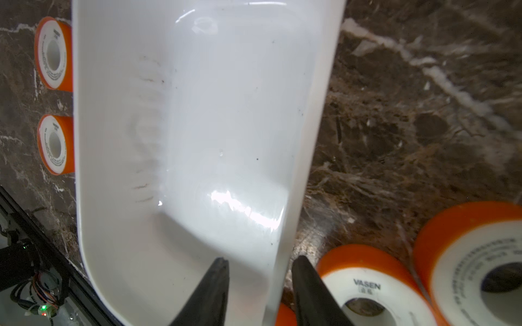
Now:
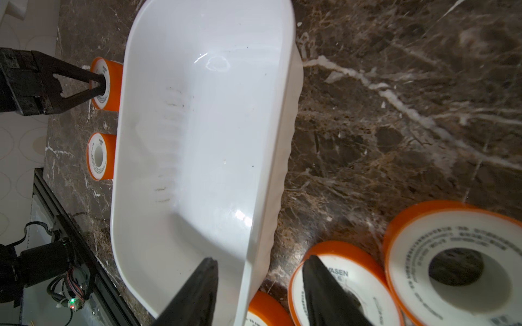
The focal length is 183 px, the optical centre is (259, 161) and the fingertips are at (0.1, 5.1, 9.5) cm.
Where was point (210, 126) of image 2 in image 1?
[201, 108]
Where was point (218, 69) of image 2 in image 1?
[207, 31]
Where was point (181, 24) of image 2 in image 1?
out of view
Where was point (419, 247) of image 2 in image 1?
[472, 260]
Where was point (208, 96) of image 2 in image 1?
[196, 70]
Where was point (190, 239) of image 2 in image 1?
[182, 242]
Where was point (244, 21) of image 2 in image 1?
out of view
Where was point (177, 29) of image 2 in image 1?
out of view
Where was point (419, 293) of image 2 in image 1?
[466, 309]
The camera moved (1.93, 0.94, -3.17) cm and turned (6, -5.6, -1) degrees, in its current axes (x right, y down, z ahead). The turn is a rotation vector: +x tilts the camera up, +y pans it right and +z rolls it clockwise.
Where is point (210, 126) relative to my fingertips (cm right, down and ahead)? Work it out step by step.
Same point in image 1: (201, 108)
Lens distortion: small
Without the rotation = (201, 108) rotated by (-6, 5.6, 1) degrees = (222, 128)
Disparity in x = 222 - 210 = 12 px
Pixels from centre = 222 - 259 = -37 px
Depth = (focal length * move right - pixels from centre * move ahead) / disparity = (183 * 1.93 - (-37) * (-3.17)) / 12 = (353.19 - 117.29) / 12 = 235.9 / 12 = 19.7 cm
Right of the camera ~ -5.3 cm
Down from the camera ~ -3.6 cm
From the fingertips = (right, down, depth) - fingertips = (-5.3, -3.6, 19.7) - (0.1, 5.1, 9.5) = (-5.4, -8.7, 10.2) cm
Is that point where the fingertips would close? no
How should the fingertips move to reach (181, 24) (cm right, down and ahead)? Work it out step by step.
Same point in image 1: out of view, so can't triangulate
Depth by eye ~ 16.6 cm
Right of the camera ~ -7.1 cm
Down from the camera ~ -11.7 cm
From the fingertips = (right, down, depth) - fingertips = (-7.1, -11.7, 16.6) - (0.1, 5.1, 9.5) = (-7.2, -16.8, 7.1) cm
Is that point where the fingertips would close? no
